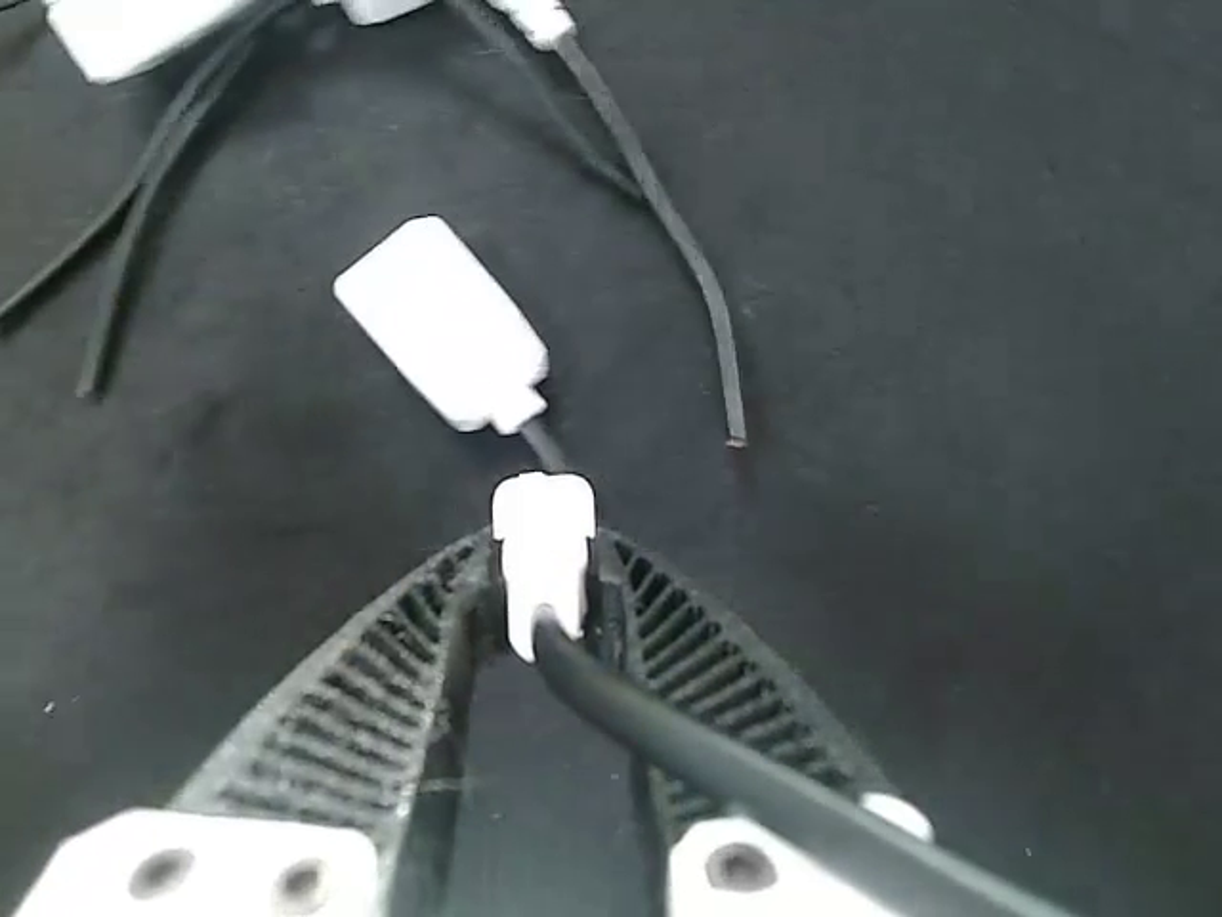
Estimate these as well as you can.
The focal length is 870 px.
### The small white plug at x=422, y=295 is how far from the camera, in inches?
Around 8.5 in.

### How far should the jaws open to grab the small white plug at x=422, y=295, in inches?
Approximately 1.3 in.

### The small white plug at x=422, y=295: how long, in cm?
Around 5.7 cm, longest side.

